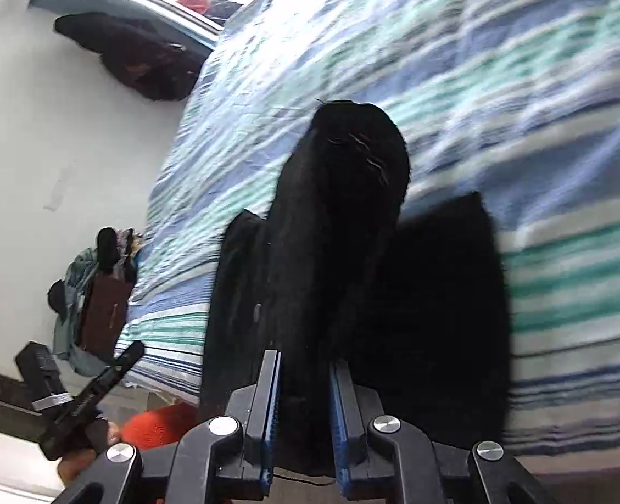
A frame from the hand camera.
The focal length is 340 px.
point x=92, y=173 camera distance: 1.94 m.
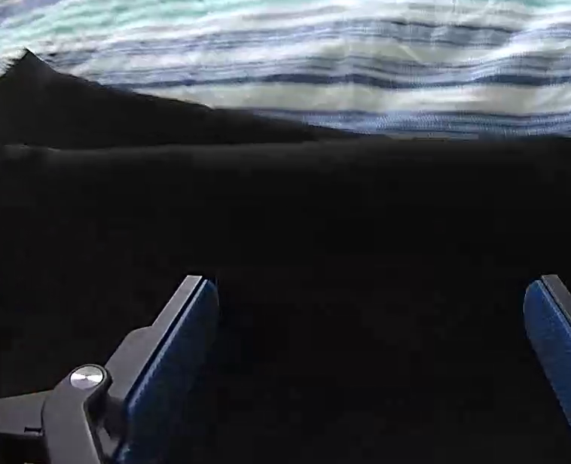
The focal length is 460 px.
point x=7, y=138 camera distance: 0.23 m.
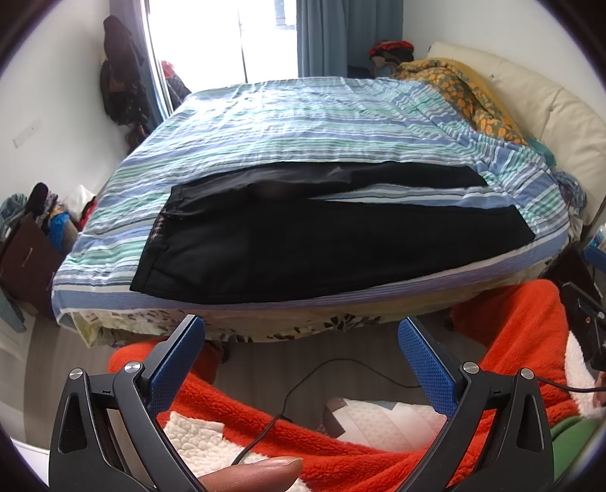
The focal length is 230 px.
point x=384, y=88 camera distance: 1.17 m.
